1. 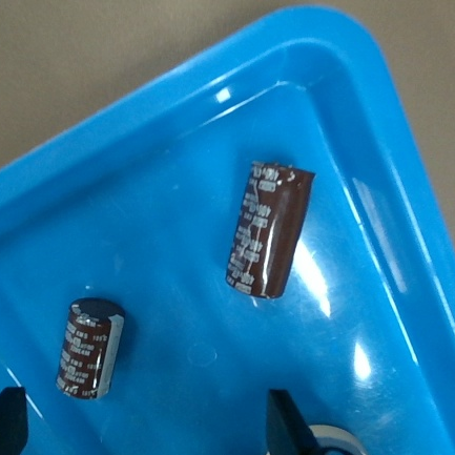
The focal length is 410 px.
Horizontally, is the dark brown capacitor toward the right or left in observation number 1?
Left.
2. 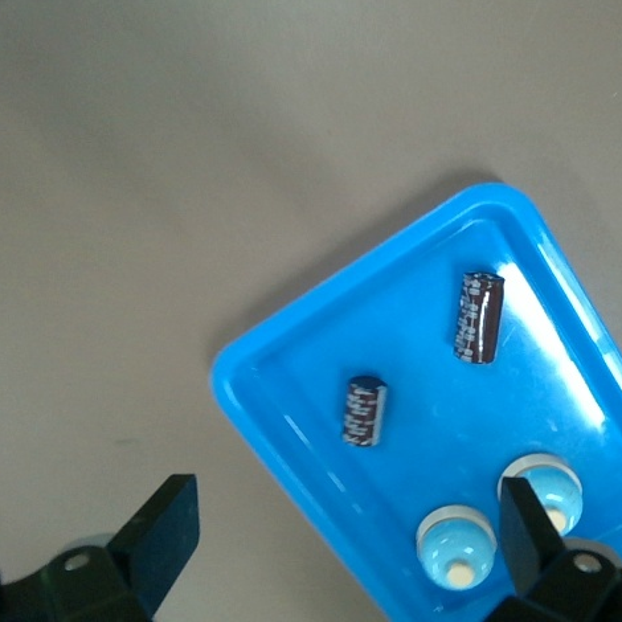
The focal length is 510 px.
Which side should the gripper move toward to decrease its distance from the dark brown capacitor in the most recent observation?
Right.
